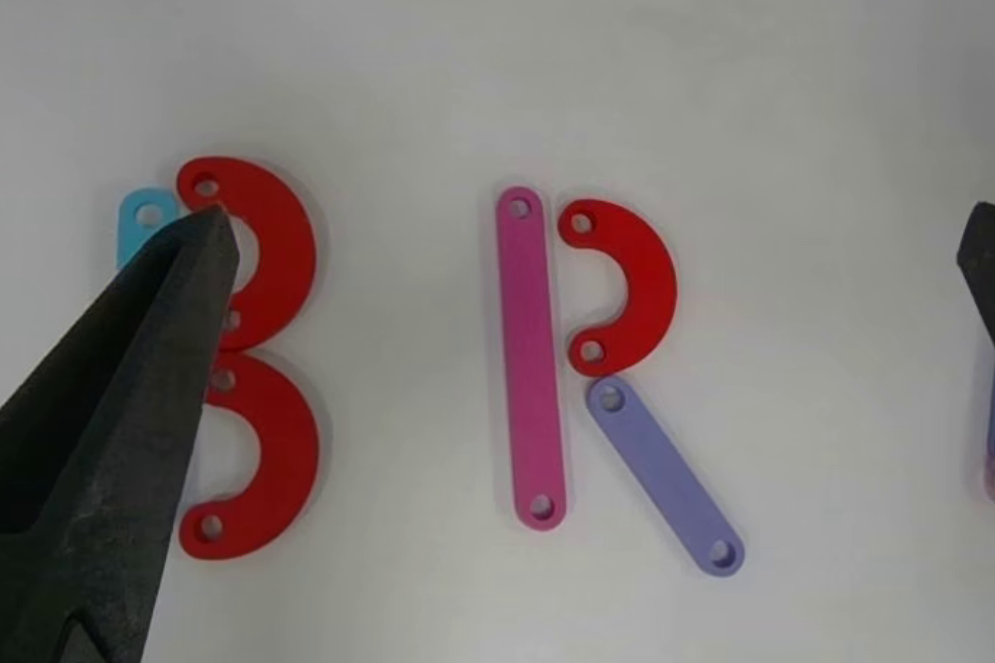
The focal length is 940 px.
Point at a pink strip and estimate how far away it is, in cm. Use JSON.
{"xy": [539, 488], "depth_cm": 34.2}
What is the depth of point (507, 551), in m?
0.341
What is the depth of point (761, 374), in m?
0.370
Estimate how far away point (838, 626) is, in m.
0.355
